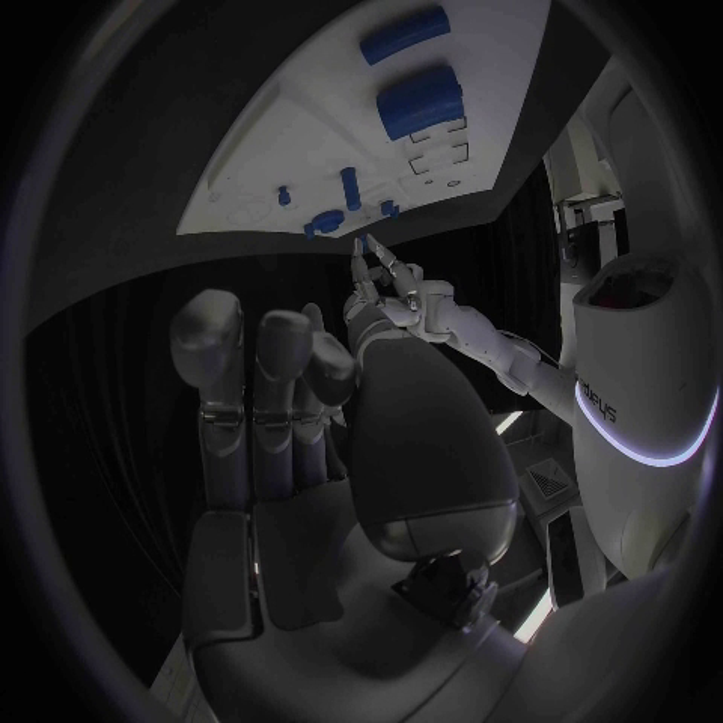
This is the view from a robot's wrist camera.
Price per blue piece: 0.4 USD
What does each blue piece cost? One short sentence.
Each blue piece costs 0.4 USD.
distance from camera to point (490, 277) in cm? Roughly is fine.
From where the picture was taken, point (490, 277) is about 120 cm away.
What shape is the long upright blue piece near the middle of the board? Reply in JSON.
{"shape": "cylinder"}
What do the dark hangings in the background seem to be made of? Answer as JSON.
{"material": "fabric"}
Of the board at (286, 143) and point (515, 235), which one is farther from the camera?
Of point (515, 235) and the board at (286, 143), the more distant from the viewpoint is point (515, 235).
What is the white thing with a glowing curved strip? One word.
Robot
